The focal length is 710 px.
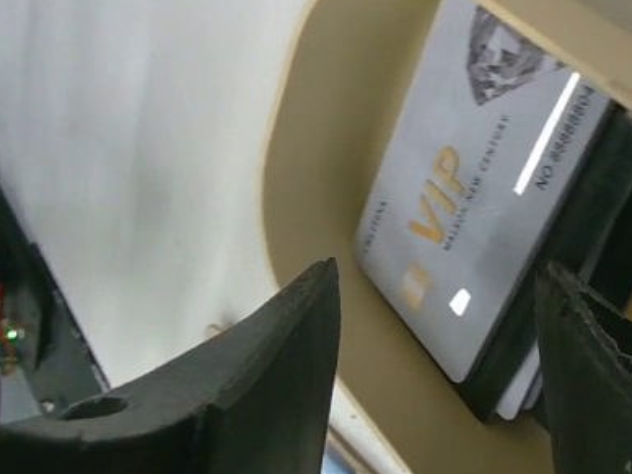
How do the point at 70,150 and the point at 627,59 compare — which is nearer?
the point at 627,59

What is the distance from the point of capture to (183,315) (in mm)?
352

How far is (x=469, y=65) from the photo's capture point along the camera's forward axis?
6.23 inches

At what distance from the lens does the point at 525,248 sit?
6.06 inches

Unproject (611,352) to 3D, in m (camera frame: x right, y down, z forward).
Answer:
(0.039, 0.015, 0.088)

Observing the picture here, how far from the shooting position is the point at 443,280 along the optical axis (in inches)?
6.95

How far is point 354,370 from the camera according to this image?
0.583 ft

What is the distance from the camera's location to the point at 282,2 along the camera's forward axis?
0.25m

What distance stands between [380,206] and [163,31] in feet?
0.58

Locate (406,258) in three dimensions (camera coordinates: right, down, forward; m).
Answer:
(0.025, 0.006, 0.187)

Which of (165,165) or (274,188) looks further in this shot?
(165,165)

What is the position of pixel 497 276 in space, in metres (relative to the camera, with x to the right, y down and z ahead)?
(0.043, 0.009, 0.162)

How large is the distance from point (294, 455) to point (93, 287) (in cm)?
36.8

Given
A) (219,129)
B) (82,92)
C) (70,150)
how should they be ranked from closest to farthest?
(219,129) < (82,92) < (70,150)

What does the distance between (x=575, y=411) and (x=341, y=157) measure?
120 mm

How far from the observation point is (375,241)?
0.642 ft

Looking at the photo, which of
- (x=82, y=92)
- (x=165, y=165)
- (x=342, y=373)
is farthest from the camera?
(x=82, y=92)

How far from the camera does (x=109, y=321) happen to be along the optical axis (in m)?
0.43

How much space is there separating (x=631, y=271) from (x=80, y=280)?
0.39 metres

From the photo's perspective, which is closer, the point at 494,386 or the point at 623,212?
the point at 623,212

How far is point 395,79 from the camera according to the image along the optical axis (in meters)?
0.19

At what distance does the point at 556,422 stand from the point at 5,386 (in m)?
0.61

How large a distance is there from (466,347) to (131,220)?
0.831 feet
